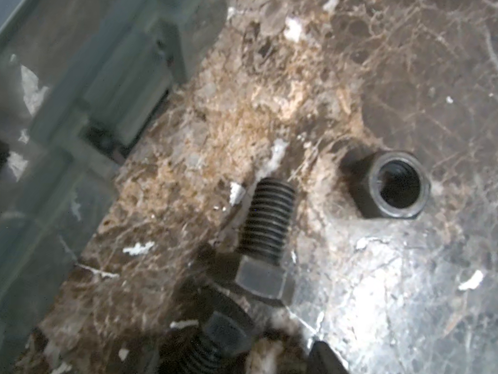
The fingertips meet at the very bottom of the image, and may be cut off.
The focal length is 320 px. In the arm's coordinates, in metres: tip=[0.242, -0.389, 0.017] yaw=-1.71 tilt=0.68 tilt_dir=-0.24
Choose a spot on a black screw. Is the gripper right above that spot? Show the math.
Black screw: pixel (205, 362)
Spot straight below the gripper: (232, 358)
Offset right in the picture ≈ -0.008 m
Offset up in the picture ≈ 0.001 m
Picture right, in the arm's axes = (cos(yaw), sin(yaw)) = (cos(-1.71), sin(-1.71)) = (-0.139, -0.990)
Picture up, in the arm's axes = (-sin(yaw), cos(yaw)) = (0.990, -0.139)
Move = offset right × picture right + offset up × picture up = -0.008 × (-0.139, -0.990) + 0.001 × (0.990, -0.139) = (0.002, 0.008) m
New position = tip + move = (0.242, -0.389) + (0.002, 0.008) = (0.244, -0.381) m
Distance to move = √(0.002² + 0.008²) = 0.008 m
Lined up (within 0.02 m)? 0.008 < 0.02, so yes
